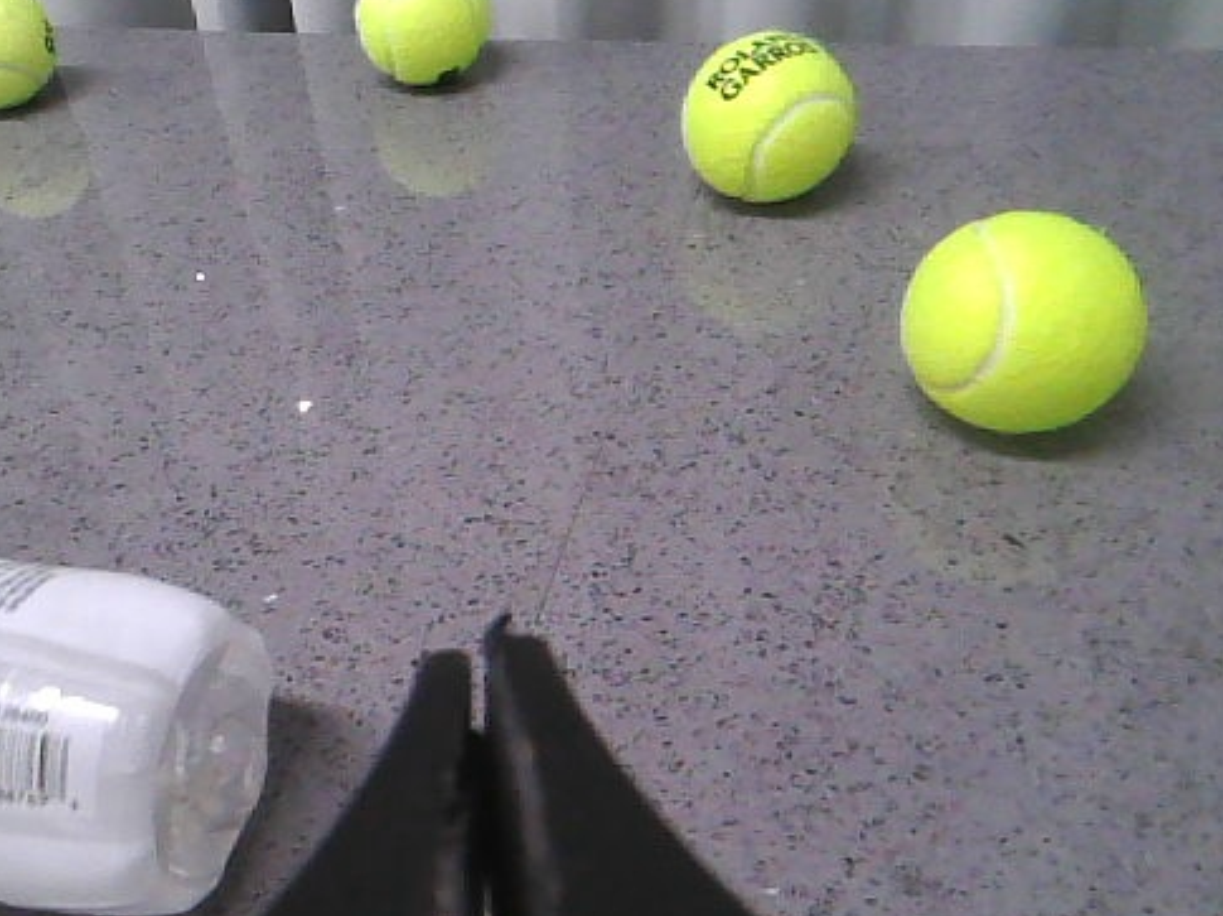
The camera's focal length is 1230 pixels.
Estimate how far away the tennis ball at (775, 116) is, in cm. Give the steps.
Real size ~ 6.7 cm
Edges: (682, 116), (856, 116)
Apparent size = 856 - 682 = 174 px
Depth = focal length * real size / apparent size = 1230 * 6.7 / 174 = 47.4 cm
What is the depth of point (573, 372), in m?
0.425
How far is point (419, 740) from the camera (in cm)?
9.5
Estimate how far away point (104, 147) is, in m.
0.625
